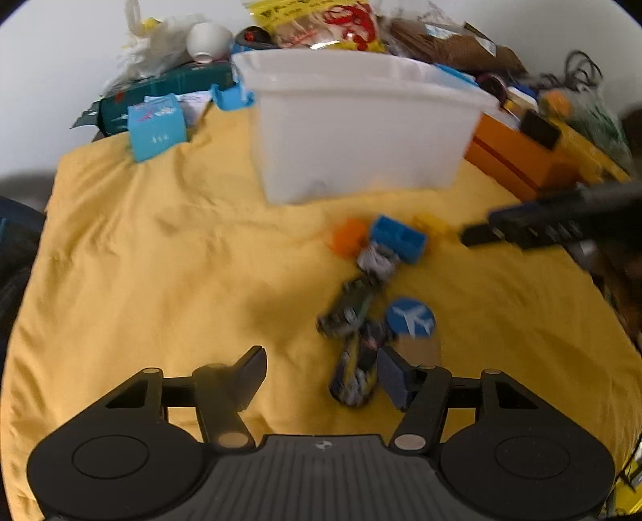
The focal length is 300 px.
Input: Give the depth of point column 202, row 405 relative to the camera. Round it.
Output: around 7 centimetres
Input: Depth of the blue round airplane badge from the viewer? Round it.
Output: around 21 centimetres
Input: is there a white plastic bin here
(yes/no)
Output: yes
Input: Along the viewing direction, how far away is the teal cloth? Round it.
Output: not in view
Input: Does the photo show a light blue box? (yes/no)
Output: yes
